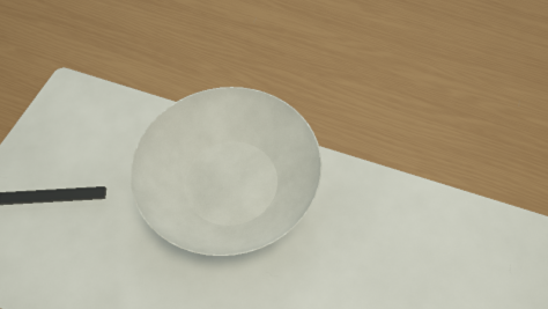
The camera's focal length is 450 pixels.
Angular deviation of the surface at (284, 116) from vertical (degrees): 40
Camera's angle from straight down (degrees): 30
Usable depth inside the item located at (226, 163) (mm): 34
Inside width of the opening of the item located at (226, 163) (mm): 159
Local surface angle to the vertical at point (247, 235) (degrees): 52
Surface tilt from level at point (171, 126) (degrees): 45
